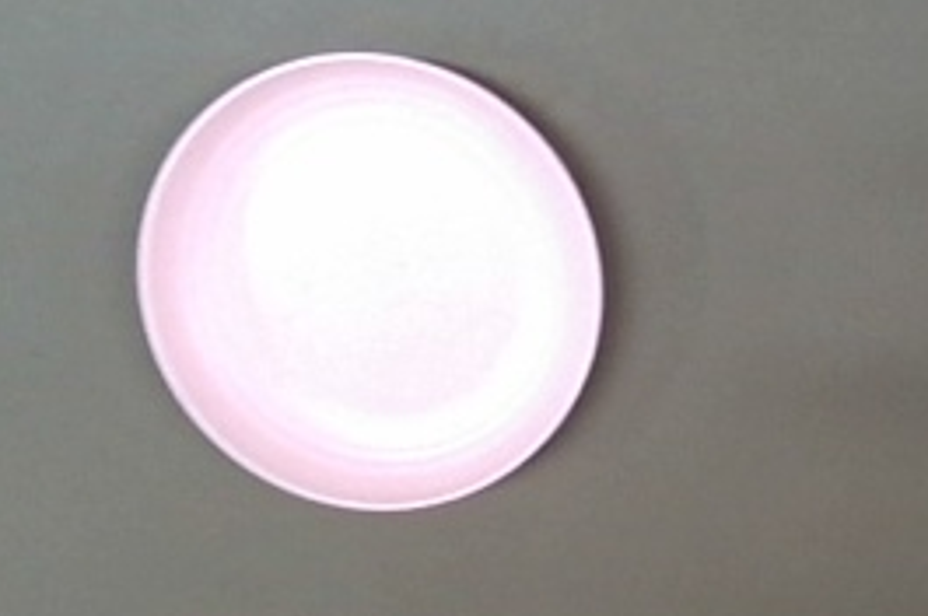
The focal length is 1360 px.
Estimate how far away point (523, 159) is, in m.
0.57
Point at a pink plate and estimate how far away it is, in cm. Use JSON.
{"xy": [365, 243], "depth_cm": 58.9}
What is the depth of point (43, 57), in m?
0.58
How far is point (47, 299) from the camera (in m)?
0.61
